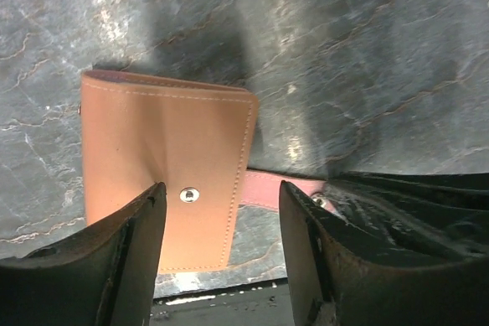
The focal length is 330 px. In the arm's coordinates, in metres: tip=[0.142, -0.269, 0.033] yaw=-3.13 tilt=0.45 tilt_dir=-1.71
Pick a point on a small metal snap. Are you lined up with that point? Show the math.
Small metal snap: at (189, 194)
Going straight down, the gripper lands at: (220, 183)
Gap right in the picture ≈ -0.014 m
Gap up in the picture ≈ -0.005 m
Picture right, in the arm's axes = (cos(yaw), sin(yaw)) = (cos(-3.13), sin(-3.13)) = (-1.000, -0.012)
Picture up, in the arm's axes = (-sin(yaw), cos(yaw)) = (0.012, -1.000)
Move = gap right × picture right + gap up × picture up = -0.014 × (-1.000, -0.012) + (-0.005) × (0.012, -1.000) = (0.014, 0.005) m
Goal = tip + move = (0.142, -0.269) + (0.014, 0.005) = (0.156, -0.264) m
Length of the move = √(0.014² + 0.005²) = 0.015 m
Lined up (within 0.02 m)? 0.015 < 0.02, so yes
